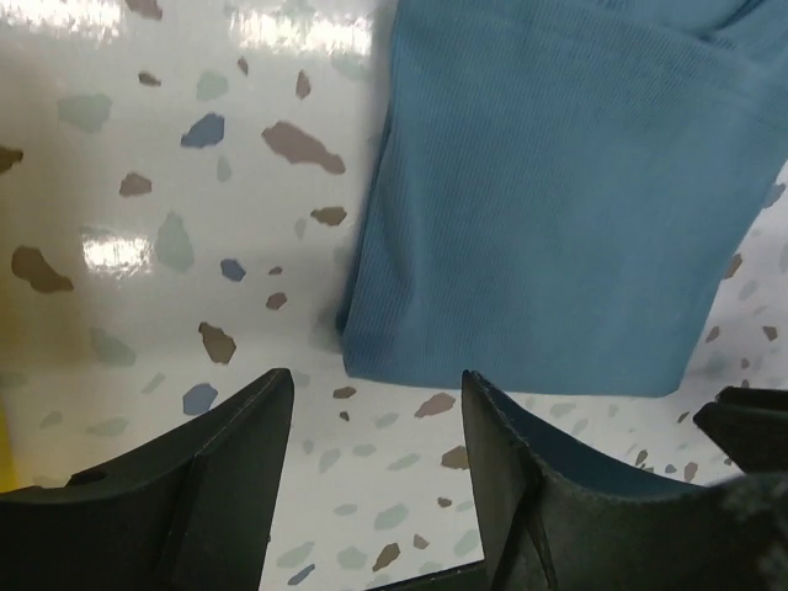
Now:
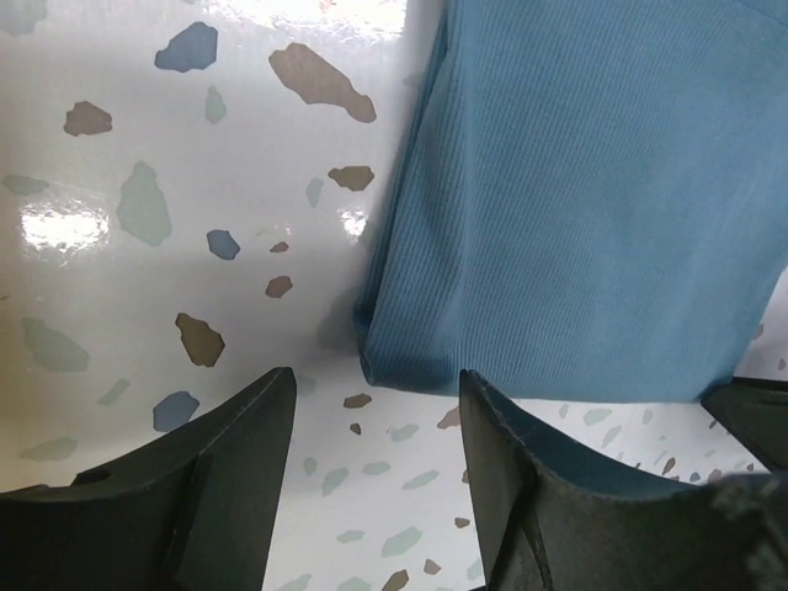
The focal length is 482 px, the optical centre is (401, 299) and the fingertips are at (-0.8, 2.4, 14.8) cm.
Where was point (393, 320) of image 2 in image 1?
[363, 325]
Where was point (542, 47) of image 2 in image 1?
[468, 113]
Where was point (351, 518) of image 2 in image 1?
[345, 493]
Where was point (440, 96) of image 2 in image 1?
[389, 154]
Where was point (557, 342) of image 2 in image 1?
[509, 343]
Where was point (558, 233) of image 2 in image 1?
[497, 253]
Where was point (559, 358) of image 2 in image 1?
[513, 357]
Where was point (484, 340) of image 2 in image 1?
[442, 341]
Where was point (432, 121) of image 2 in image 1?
[385, 172]
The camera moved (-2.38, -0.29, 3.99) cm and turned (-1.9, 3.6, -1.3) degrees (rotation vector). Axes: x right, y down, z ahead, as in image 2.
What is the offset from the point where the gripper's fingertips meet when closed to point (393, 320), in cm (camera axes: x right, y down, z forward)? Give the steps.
Match in image 1: (363, 325)
Lens distortion: small
Corrected for the turn = (363, 325) rotated by (1.9, -3.6, 1.3) degrees = (332, 308)
Disparity in x = 332 − 393 = -61 px
Pixels from centre = 332 − 401 = -69 px
Depth = (focal length × move right − pixels from centre × move ahead) / disparity = (482 × (-2.38) − (-69) × 3.99) / (-61) = (-1147.16 − (-275.31)) / (-61) = -871.85 / (-61) = 14.3 cm
Right of the camera = (x − centre x) × depth / focal length = (393 − 401) × 14.3 / 482 = -0.2 cm
Down from the camera = (y − centre y) × depth / focal length = (320 − 299) × 14.3 / 482 = 0.6 cm
From the fingertips = (right, down, depth) − fingertips = (-0.2, 0.6, 14.3) − (-0.8, 2.4, 14.8) = (0.6, -1.8, -0.5) cm
Would closing now pinch that exact spot? maybe
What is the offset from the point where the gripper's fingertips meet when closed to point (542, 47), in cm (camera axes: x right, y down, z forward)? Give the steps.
Match in image 1: (468, 113)
Lens distortion: small
Corrected for the turn = (468, 113) rotated by (1.9, -3.6, 1.3) degrees = (442, 97)
Disparity in x = 442 − 542 = -100 px
Pixels from centre = 442 − 401 = 41 px
Depth = (focal length × move right − pixels from centre × move ahead) / disparity = (482 × (-2.38) − 41 × 3.99) / (-100) = (-1147.16 − 163.59) / (-100) = -1310.75 / (-100) = 13.1 cm
Right of the camera = (x − centre x) × depth / focal length = (542 − 401) × 13.1 / 482 = 3.8 cm
Down from the camera = (y − centre y) × depth / focal length = (47 − 299) × 13.1 / 482 = -6.8 cm
From the fingertips = (right, down, depth) − fingertips = (3.8, -6.8, 13.1) − (-0.8, 2.4, 14.8) = (4.6, -9.2, -1.7) cm
Would closing now pinch that exact spot? no
